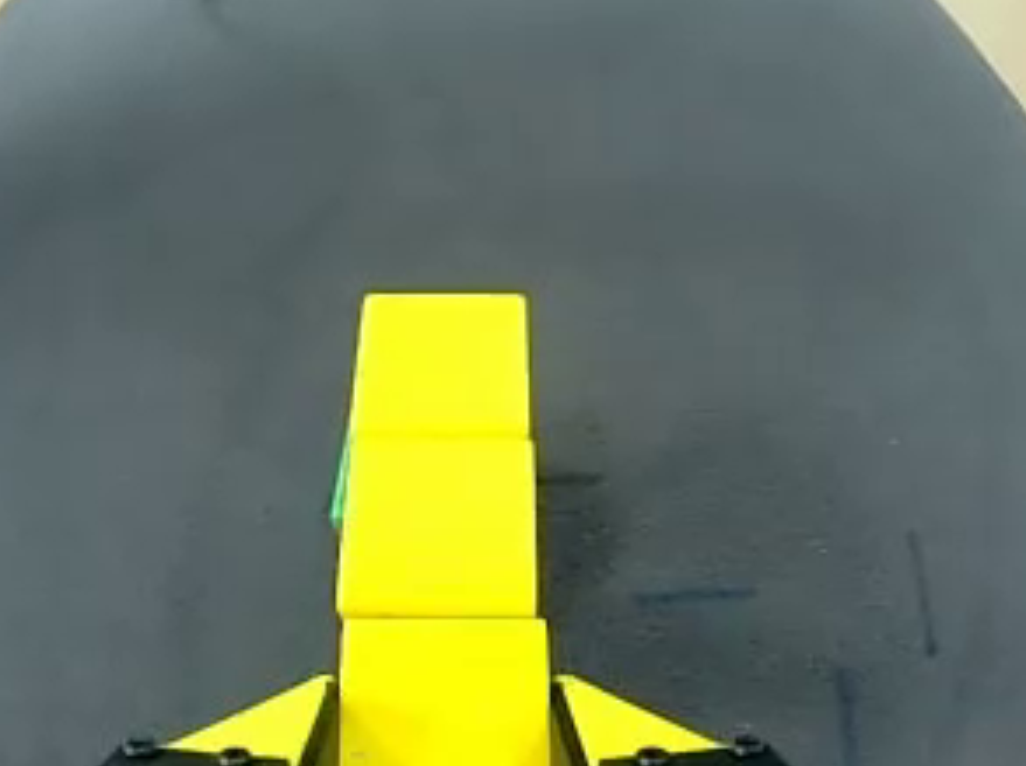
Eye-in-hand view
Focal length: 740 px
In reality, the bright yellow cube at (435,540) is 2.9 cm wide.
